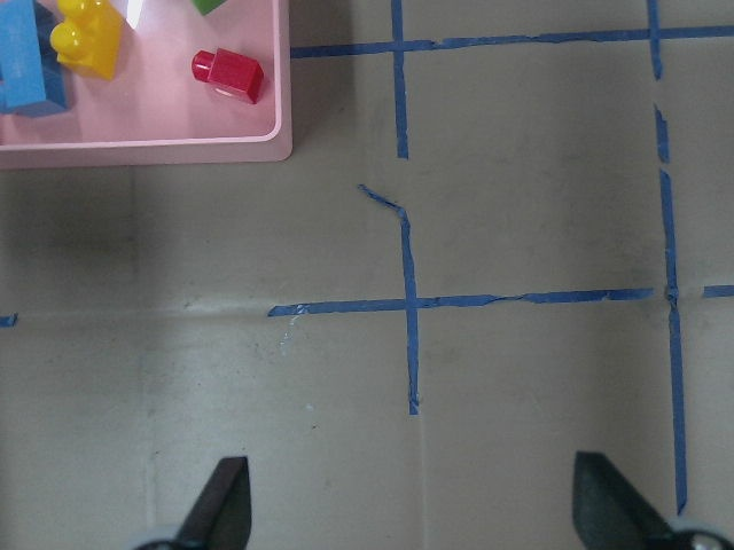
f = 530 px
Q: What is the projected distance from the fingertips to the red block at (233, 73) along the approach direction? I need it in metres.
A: 0.324 metres
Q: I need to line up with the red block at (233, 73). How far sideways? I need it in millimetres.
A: Left: 130 millimetres
